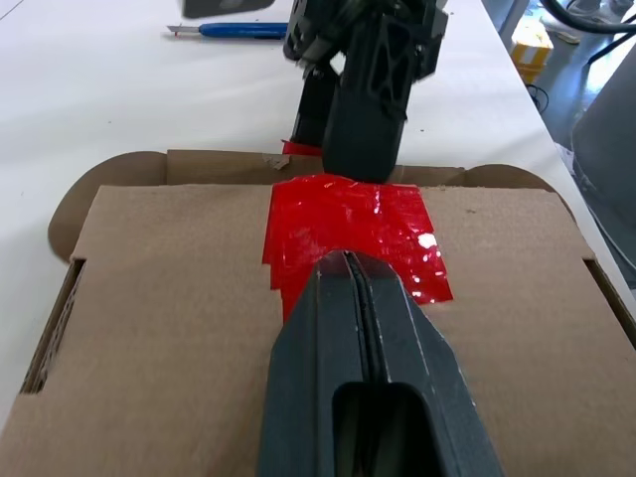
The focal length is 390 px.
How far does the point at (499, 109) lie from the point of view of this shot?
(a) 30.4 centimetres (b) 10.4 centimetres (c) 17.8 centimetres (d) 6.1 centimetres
a
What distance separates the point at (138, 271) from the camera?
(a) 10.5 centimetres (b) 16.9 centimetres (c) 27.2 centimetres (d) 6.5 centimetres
a
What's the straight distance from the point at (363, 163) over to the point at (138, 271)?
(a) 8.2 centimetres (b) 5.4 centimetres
a
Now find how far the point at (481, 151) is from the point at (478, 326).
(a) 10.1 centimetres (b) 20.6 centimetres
b
